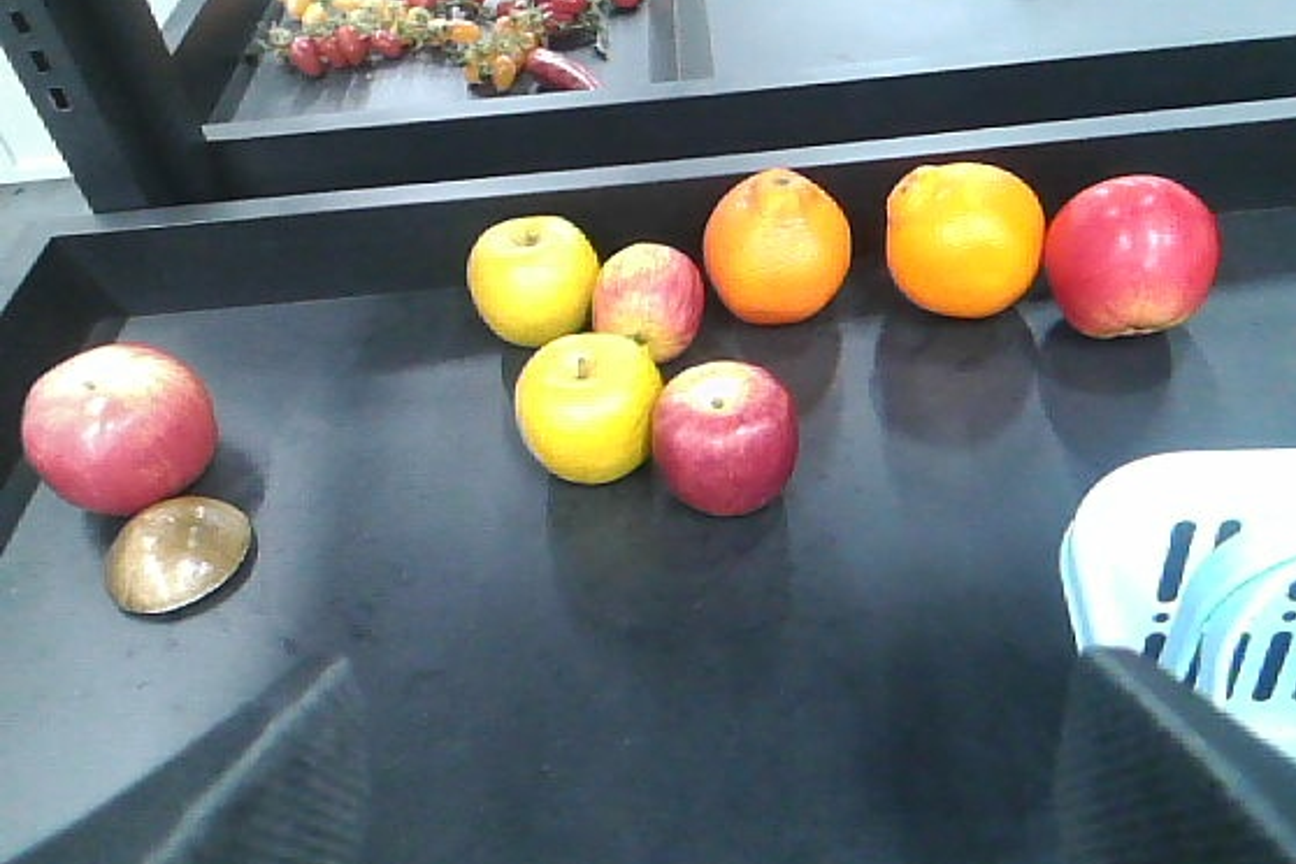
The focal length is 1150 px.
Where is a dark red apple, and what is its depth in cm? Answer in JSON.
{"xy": [121, 419], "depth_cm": 59.9}
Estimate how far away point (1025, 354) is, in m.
0.69
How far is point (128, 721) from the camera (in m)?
0.55
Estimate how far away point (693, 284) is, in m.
0.68
